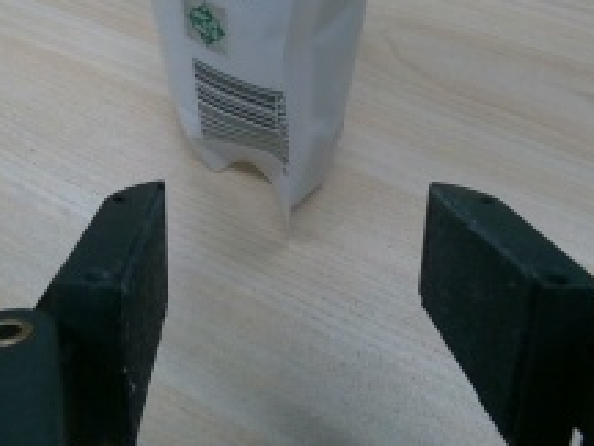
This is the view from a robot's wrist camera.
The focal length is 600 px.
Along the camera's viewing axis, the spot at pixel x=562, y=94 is 204 mm out.
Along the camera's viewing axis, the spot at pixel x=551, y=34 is 223 mm out.
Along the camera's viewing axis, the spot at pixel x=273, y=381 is 139 mm out.
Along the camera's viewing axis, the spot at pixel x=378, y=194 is 174 mm out.
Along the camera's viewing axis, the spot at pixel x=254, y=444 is 130 mm out.
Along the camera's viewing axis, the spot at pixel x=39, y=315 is 67 mm out.
